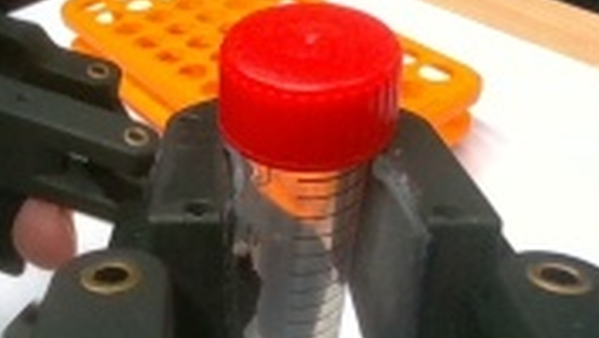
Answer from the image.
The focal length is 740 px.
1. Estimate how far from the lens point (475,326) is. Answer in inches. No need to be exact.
about 3in
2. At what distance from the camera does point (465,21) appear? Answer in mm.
about 513mm
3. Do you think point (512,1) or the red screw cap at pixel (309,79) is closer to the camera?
the red screw cap at pixel (309,79)
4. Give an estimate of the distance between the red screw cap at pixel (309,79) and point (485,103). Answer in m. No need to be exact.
about 0.39m
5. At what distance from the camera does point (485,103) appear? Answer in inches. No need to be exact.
about 17in
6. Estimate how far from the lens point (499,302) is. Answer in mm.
about 70mm
